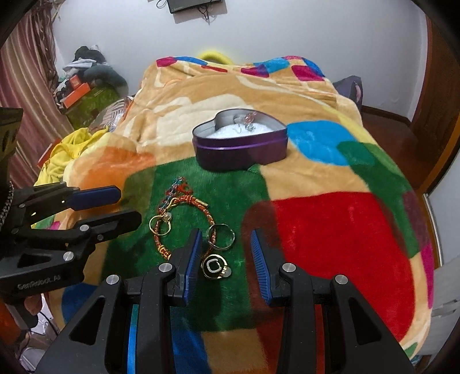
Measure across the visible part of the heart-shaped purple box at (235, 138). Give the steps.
True span ~ 9.7 cm
Edges: (192, 142), (287, 135)
Apparent span = sqrt((287 - 192)**2 + (142 - 135)**2) = 95 px
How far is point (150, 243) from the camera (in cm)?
13.5
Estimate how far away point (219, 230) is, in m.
0.139
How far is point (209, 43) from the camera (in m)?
1.040
